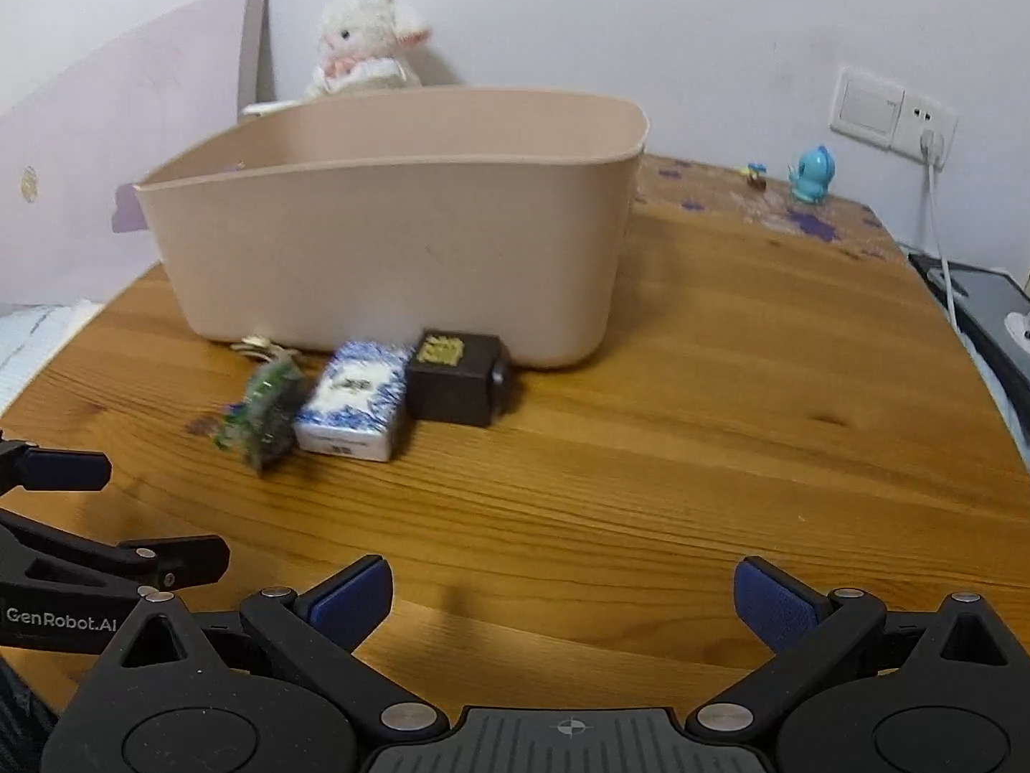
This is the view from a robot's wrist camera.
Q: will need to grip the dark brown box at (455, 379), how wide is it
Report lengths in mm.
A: Roughly 48 mm.
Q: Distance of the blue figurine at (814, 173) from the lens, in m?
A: Roughly 0.515 m.
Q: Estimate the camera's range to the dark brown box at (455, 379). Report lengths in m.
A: Roughly 0.233 m.
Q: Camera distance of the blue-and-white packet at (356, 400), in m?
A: Roughly 0.229 m.
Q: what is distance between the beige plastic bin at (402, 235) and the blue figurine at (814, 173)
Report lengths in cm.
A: Roughly 50.9 cm.
